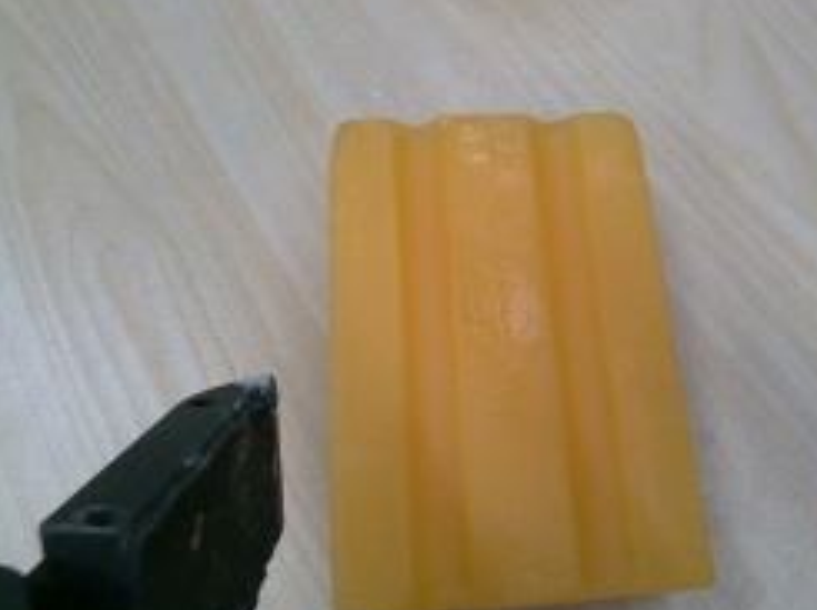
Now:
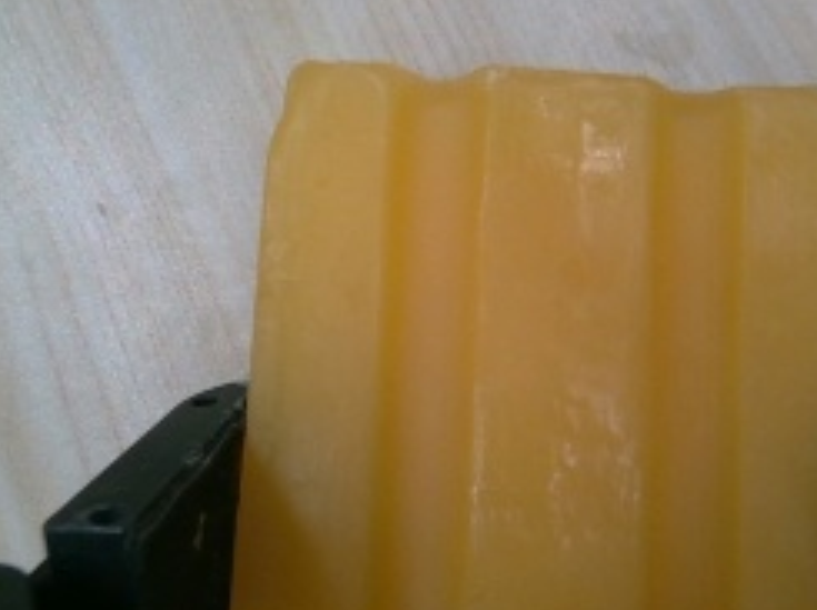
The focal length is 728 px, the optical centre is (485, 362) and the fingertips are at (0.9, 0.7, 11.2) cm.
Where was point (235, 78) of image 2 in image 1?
[286, 153]
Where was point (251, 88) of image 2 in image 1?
[297, 158]
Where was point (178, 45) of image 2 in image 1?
[251, 139]
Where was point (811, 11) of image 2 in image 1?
[624, 94]
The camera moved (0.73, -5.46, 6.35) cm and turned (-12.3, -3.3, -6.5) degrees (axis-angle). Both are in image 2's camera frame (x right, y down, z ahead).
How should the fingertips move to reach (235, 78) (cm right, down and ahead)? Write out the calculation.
Match in image 1: (286, 153)
Lens distortion: small
Corrected for the turn = (286, 153) rotated by (12.3, 3.3, 6.5) degrees = (350, -47)
Parallax in y = -47 - 78 = -125 px
Pixels from centre = -47 - 362 = -409 px
Depth = (focal length * move down - pixels from centre * move ahead) / parallax = (728 * (-5.46) - (-409) * 6.35) / (-125) = (-3974.88 - (-2597.15)) / (-125) = -1377.73 / (-125) = 11.0 cm
Right of the camera = (x - centre x) * depth / focal length = (235 - 485) * 11.0 / 728 = -3.8 cm
Down from the camera = (y - centre y) * depth / focal length = (78 - 362) * 11.0 / 728 = -4.3 cm
From the fingertips = (right, down, depth) - fingertips = (-3.8, -4.3, 11.0) - (0.9, 0.7, 11.2) = (-4.7, -5.0, -0.2) cm
Would the fingertips close on that exact spot? no
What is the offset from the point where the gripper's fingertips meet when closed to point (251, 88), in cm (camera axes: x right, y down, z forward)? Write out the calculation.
Match in image 1: (297, 158)
Lens distortion: small
Corrected for the turn = (297, 158) rotated by (12.3, 3.3, 6.5) degrees = (361, -40)
Parallax in y = -40 - 88 = -128 px
Pixels from centre = -40 - 362 = -402 px
Depth = (focal length * move down - pixels from centre * move ahead) / parallax = (728 * (-5.46) - (-402) * 6.35) / (-128) = (-3974.88 - (-2552.7)) / (-128) = -1422.18 / (-128) = 11.1 cm
Right of the camera = (x - centre x) * depth / focal length = (251 - 485) * 11.1 / 728 = -3.6 cm
Down from the camera = (y - centre y) * depth / focal length = (88 - 362) * 11.1 / 728 = -4.2 cm
From the fingertips = (right, down, depth) - fingertips = (-3.6, -4.2, 11.1) - (0.9, 0.7, 11.2) = (-4.5, -4.9, -0.1) cm
Would the fingertips close on that exact spot? no
